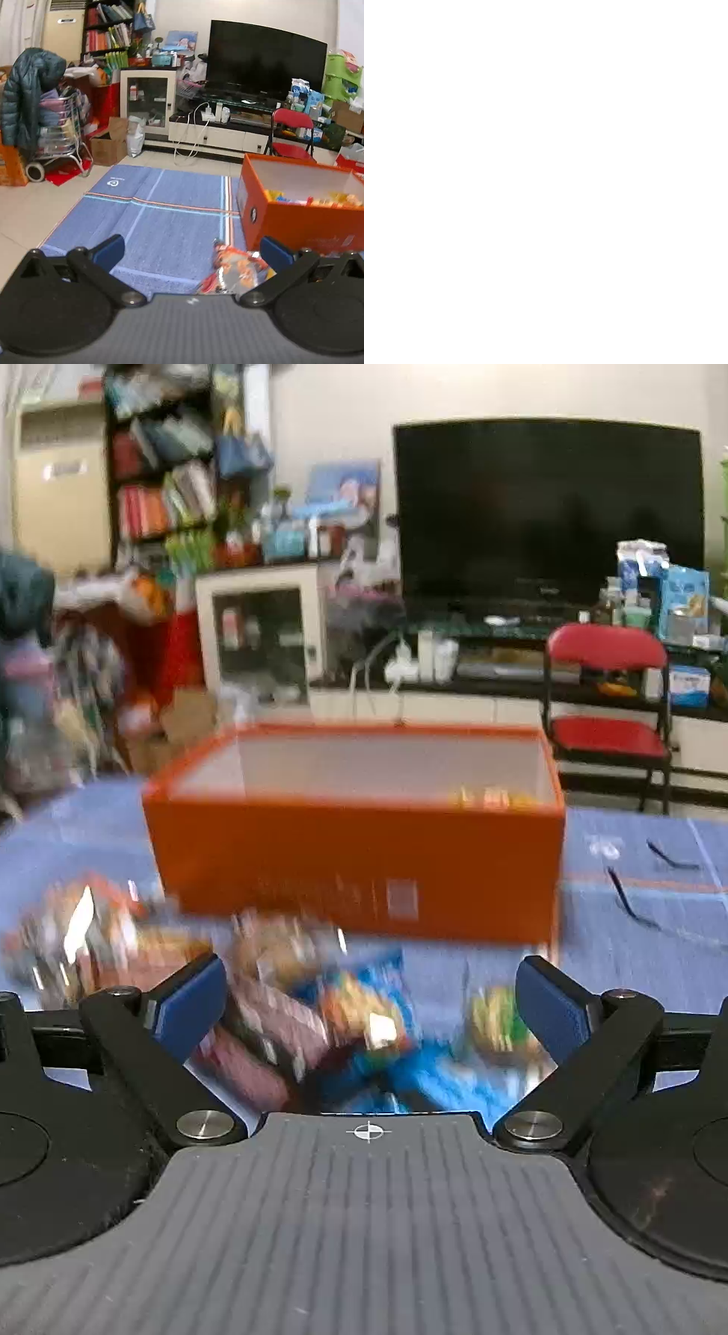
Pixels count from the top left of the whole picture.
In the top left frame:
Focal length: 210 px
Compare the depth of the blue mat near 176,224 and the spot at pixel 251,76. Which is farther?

spot at pixel 251,76

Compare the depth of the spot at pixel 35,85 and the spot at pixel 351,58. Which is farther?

spot at pixel 351,58

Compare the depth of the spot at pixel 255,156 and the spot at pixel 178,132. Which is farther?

spot at pixel 178,132

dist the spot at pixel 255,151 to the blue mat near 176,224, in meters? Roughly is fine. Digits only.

1.3

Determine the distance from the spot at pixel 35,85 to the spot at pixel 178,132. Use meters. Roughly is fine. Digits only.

1.1

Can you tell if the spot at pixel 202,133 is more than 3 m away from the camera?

nope

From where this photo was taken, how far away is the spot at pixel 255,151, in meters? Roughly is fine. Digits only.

1.5

